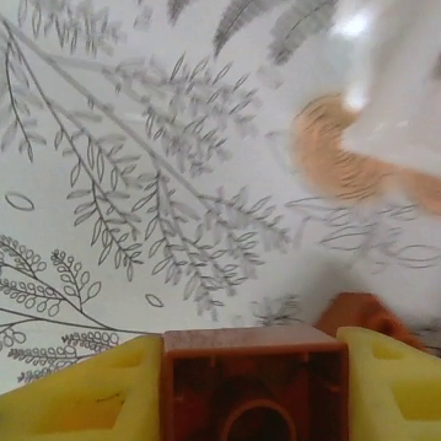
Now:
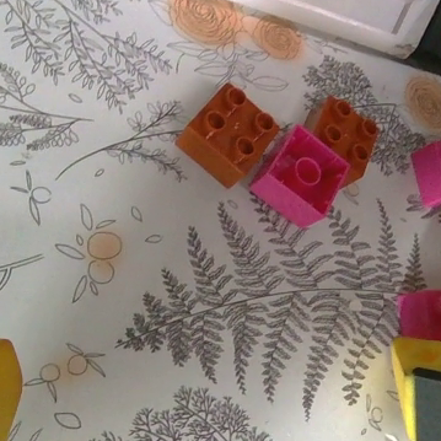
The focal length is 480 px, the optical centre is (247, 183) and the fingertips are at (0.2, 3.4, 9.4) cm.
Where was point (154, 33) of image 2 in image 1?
[270, 187]
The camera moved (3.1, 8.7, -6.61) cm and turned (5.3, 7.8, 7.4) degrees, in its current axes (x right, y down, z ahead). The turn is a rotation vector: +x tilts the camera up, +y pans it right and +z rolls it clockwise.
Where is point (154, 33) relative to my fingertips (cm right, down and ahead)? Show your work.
In image 1: (270, 187)
Lens distortion: small
With the camera's turn undone = (270, 187) rotated by (-5.3, -7.8, -7.4) degrees = (208, 233)
Disparity in y = 233 - 33 = 200 px
Pixels from centre = 233 - 183 = 50 px
Depth = (focal length * move down - pixels from centre * move ahead) / disparity = (480 * 8.7 - 50 * (-6.61)) / 200 = (4176 - (-330.5)) / 200 = 4506.5 / 200 = 22.5 cm
Right of the camera = (x - centre x) * depth / focal length = (154 - 247) * 22.5 / 480 = -4.4 cm
Down from the camera = (y - centre y) * depth / focal length = (33 - 183) * 22.5 / 480 = -7.0 cm
From the fingertips = (right, down, depth) - fingertips = (-4.4, -7.0, 22.5) - (0.2, 3.4, 9.4) = (-4.6, -10.4, 13.1) cm
Would the fingertips close on that exact spot? no
